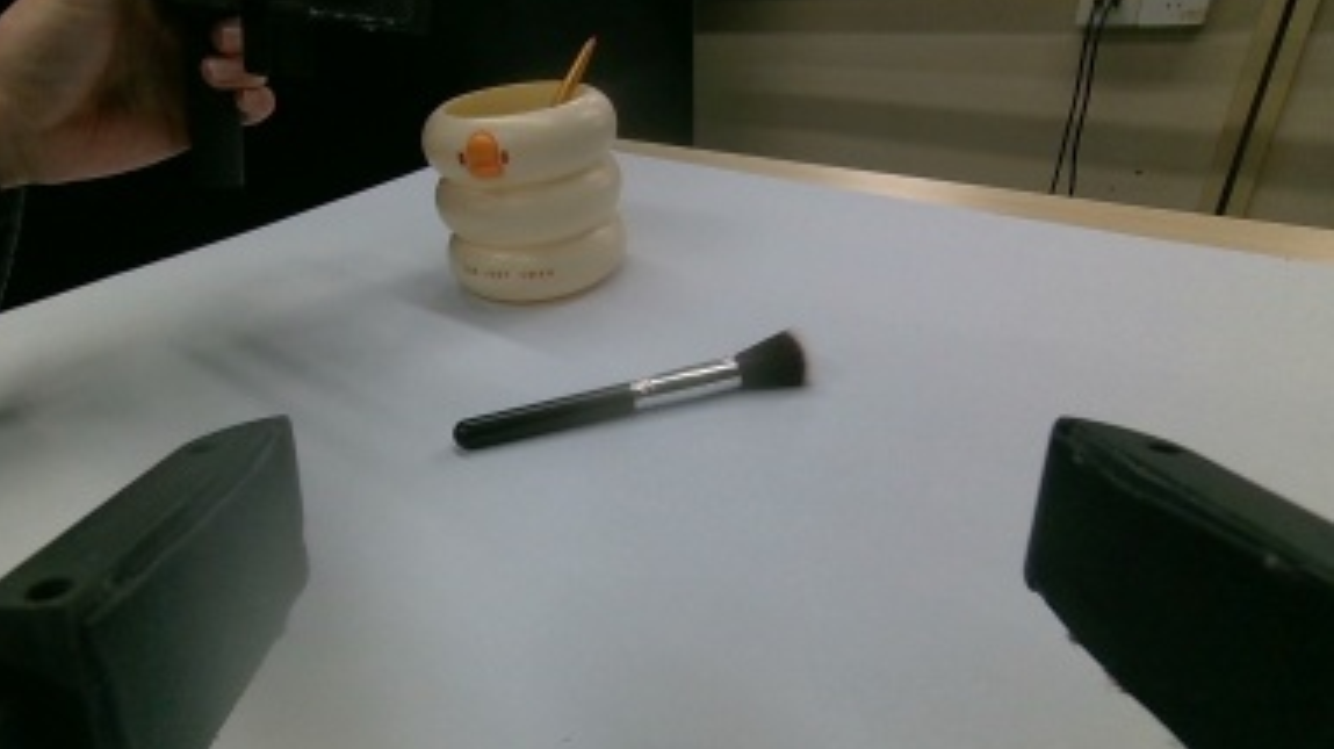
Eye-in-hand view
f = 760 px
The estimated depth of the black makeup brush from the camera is 12 in.
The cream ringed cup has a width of 4 in.
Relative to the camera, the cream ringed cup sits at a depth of 15 in.
